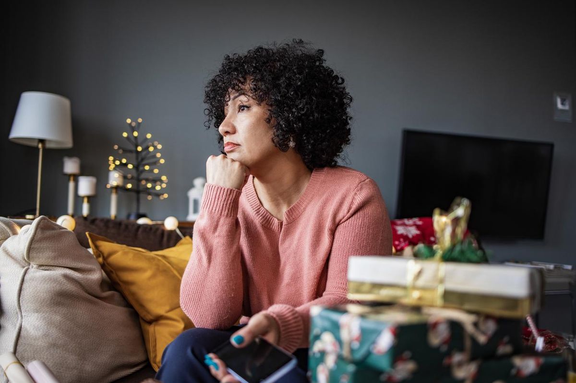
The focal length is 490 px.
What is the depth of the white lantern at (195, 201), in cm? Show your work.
Edge pixels: (199, 176), (189, 221)
Real span ~ 28.9 cm
Apparent span = sqrt((199 - 189)**2 + (221 - 176)**2) = 46 px
Distance from the camera = focal length * real span / apparent span = 490 * 28.9 / 46 = 307.8 cm
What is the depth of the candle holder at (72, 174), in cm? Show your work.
Edge pixels: (71, 156), (71, 215)
Real span ~ 34.9 cm
Apparent span = 215 - 156 = 59 px
Distance from the camera = focal length * real span / apparent span = 490 * 34.9 / 59 = 289.8 cm
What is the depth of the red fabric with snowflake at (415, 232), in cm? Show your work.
Edge pixels: (392, 236), (433, 229)
Real span ~ 19.8 cm
Apparent span = sqrt((433 - 392)**2 + (236 - 229)**2) = 42 px
Distance from the camera = focal length * real span / apparent span = 490 * 19.8 / 42 = 231.0 cm
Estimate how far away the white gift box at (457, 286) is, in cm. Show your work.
Edge pixels: (347, 274), (542, 294)
Real span ~ 20.5 cm
Apparent span = sqrt((542 - 347)**2 + (294 - 274)**2) = 196 px
Distance from the camera = focal length * real span / apparent span = 490 * 20.5 / 196 = 51.2 cm
